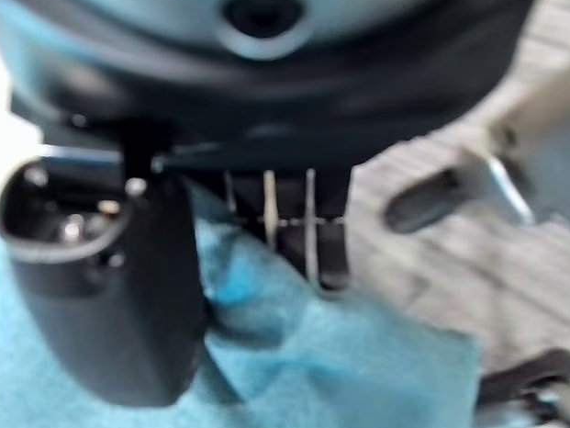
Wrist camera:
Estimate the camera's range to the surface at [178, 339].
Answer:
10 centimetres
At what distance from the camera does the surface at [38, 170] appear?
Answer:
7 centimetres
Please tell me the depth of the surface at [255, 142] as seen from the camera.
Answer:
6 centimetres
What's the depth of the surface at [103, 355] in this frame?
Answer:
8 centimetres
Looking at this photo, what's the depth of the surface at [146, 282]?
Answer:
8 centimetres
the camera and the surface at [171, 262] less than 20 centimetres apart?
Answer:
yes
